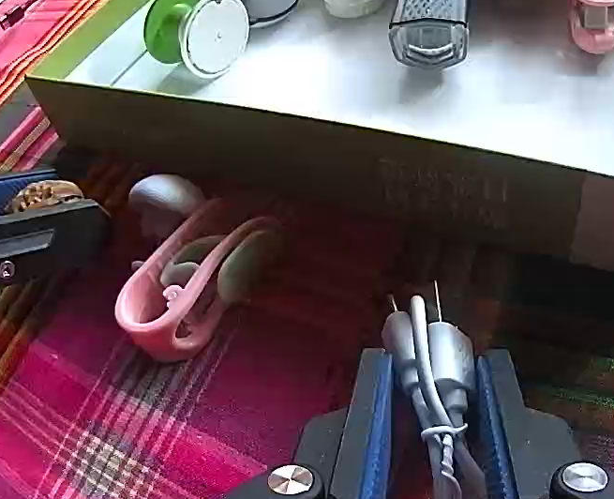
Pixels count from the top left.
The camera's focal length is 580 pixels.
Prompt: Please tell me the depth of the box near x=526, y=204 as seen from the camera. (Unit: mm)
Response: 128 millimetres.

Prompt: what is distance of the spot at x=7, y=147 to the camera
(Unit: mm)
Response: 245 millimetres.

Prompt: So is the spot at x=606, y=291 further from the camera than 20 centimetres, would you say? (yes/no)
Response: No.

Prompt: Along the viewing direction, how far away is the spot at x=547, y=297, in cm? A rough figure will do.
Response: 13 centimetres.

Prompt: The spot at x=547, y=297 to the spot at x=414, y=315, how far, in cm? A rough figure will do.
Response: 4 centimetres.

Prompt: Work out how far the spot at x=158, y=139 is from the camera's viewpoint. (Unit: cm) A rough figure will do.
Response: 18 centimetres.

